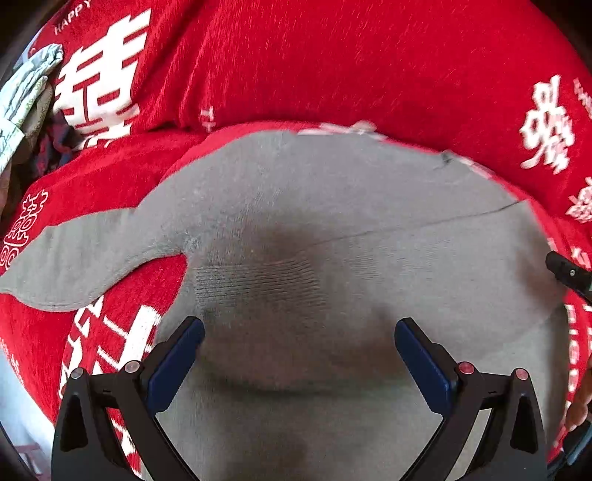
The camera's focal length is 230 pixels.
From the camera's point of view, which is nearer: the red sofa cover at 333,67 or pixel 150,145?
red sofa cover at 333,67
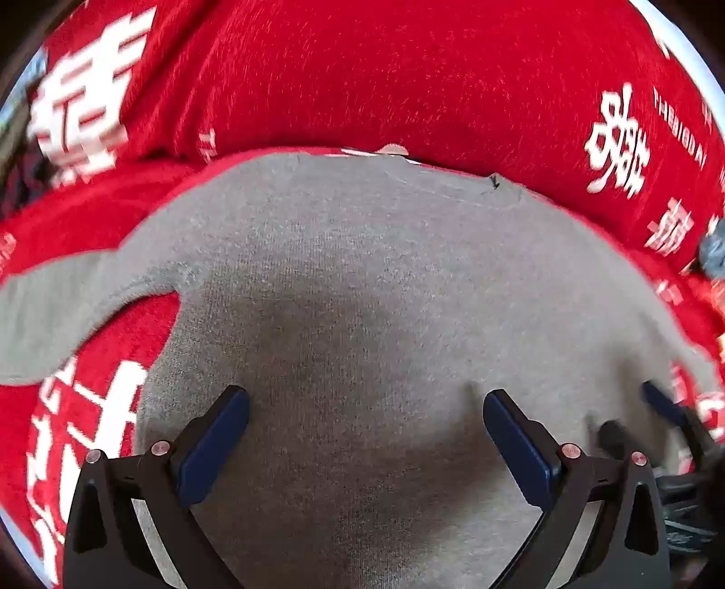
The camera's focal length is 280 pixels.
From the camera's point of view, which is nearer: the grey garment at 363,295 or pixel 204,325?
pixel 204,325
